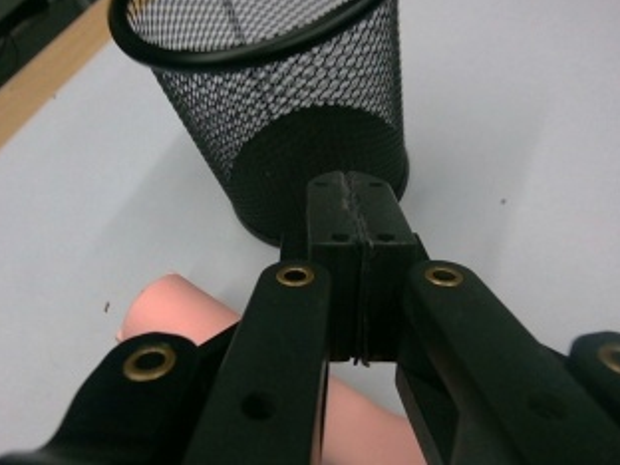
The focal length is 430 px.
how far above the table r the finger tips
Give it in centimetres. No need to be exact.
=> 6
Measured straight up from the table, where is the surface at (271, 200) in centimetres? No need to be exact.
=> 3
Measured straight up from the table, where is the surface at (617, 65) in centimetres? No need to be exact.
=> 0
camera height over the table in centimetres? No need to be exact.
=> 16
